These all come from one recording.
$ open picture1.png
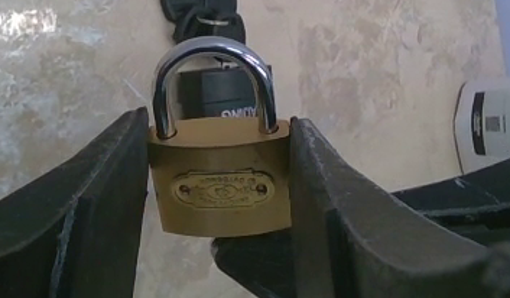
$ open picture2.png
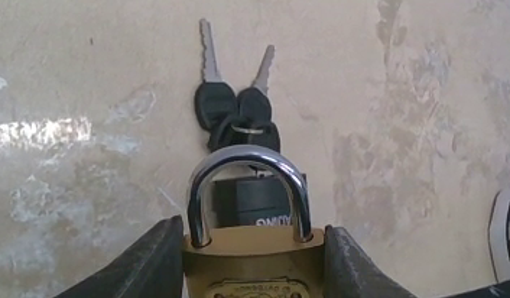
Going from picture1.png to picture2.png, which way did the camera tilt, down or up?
Up.
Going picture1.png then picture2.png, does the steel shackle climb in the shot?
No.
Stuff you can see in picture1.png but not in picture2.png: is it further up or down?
Down.
